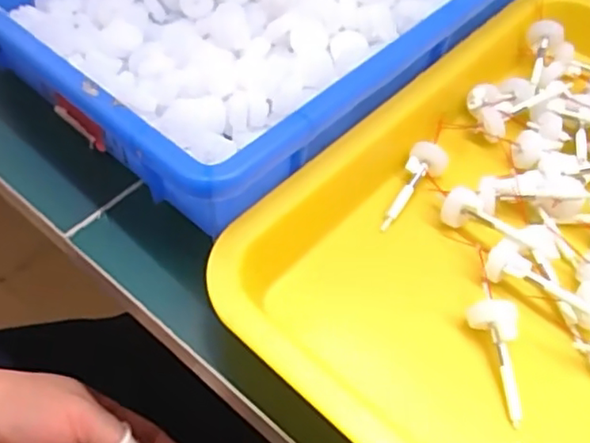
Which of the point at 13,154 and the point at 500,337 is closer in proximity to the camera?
the point at 500,337

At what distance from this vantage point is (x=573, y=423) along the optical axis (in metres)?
0.262

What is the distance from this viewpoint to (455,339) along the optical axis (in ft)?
0.929

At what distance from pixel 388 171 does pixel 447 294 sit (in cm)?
7.3

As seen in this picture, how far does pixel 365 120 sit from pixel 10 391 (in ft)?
0.816

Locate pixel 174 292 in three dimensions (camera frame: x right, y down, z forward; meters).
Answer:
(-0.057, 0.033, 0.288)

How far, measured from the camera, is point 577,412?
0.867 ft

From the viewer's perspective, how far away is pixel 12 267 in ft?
3.563

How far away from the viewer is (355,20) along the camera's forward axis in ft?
1.128

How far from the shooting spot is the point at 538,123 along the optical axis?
341mm

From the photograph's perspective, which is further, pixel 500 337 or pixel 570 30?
pixel 570 30

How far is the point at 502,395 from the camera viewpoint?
0.262 meters

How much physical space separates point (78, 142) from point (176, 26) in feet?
0.305

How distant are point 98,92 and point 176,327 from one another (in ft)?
0.375

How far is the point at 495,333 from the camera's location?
0.268 meters

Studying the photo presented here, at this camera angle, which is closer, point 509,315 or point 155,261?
point 509,315

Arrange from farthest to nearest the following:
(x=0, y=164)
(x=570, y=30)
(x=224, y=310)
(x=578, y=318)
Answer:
1. (x=570, y=30)
2. (x=0, y=164)
3. (x=578, y=318)
4. (x=224, y=310)

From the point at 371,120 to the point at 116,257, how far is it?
0.485 ft

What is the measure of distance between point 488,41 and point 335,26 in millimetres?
99

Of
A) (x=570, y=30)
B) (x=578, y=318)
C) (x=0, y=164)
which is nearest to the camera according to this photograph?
(x=578, y=318)

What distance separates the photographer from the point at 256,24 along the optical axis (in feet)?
1.159

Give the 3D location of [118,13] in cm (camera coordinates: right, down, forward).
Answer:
(-11.1, -13.1, 37.2)

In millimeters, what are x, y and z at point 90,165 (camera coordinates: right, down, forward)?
(-114, -32, 335)
